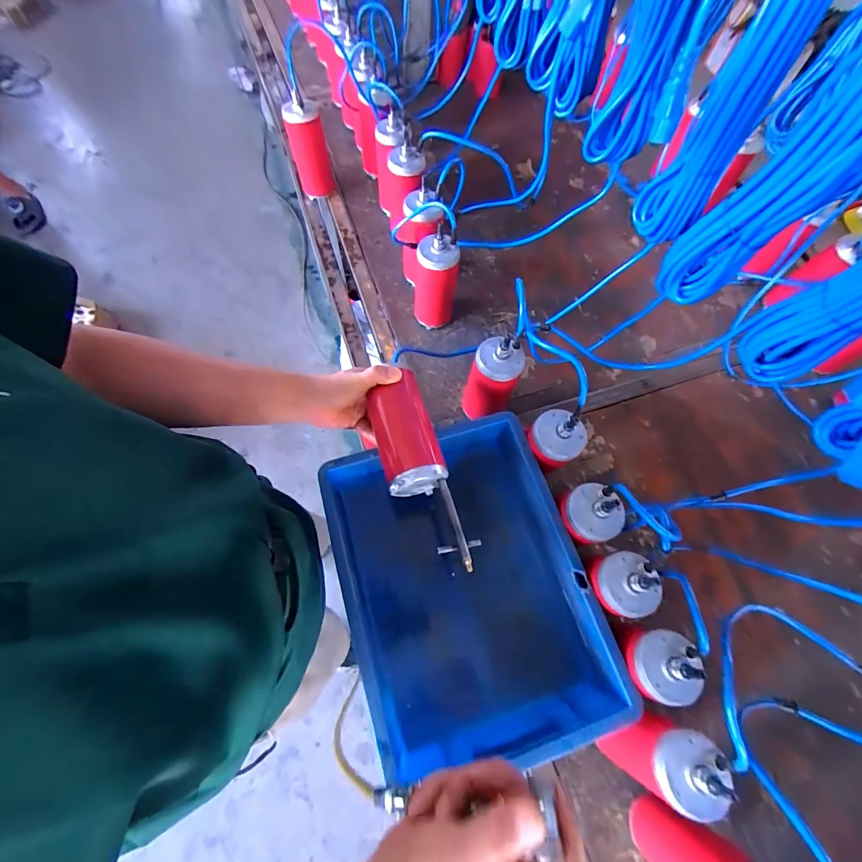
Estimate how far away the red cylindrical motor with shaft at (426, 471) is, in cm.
48.0
